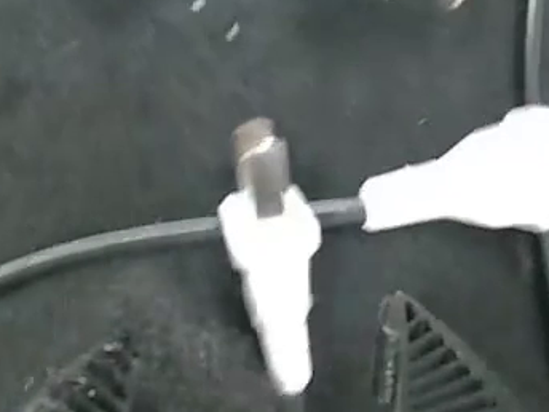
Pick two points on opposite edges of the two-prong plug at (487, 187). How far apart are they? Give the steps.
Actual size ≈ 2.1 cm
Opposite edges: (487, 126), (487, 227)
Size in pixels = 227 - 126 = 101 px
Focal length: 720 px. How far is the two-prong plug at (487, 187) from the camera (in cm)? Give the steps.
Distance from the camera = focal length * actual size / size in pixels = 720 * 2.1 / 101 = 15.0 cm
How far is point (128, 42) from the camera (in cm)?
13.7
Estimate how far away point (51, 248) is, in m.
0.141
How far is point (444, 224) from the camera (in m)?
0.156
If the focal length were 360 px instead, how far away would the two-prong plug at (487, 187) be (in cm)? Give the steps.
Distance from the camera = focal length * actual size / size in pixels = 360 * 2.1 / 101 = 7.5 cm
